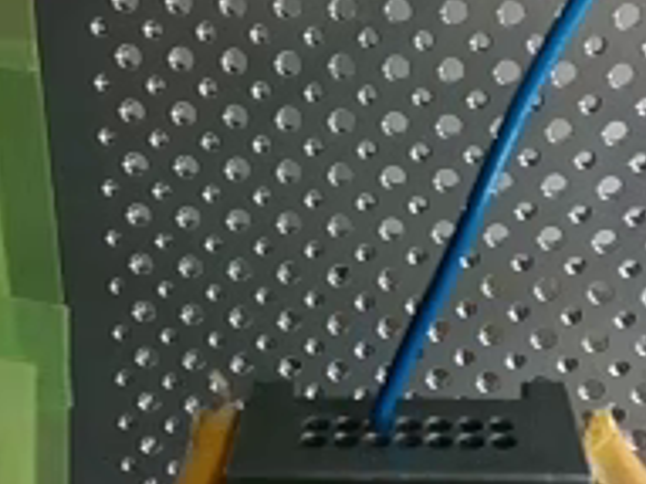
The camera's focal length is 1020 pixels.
Operator: Estimate how far from the lens point <285, 143> is.
Robot: Approximately 15.2 inches.
Operator: camera to point <326, 235> distance pls
Robot: Approximately 15.5 inches.
Operator: Roughly how far is point <285, 143> from point <620, 218> in the actual scene?
Robot: Approximately 5.0 inches.
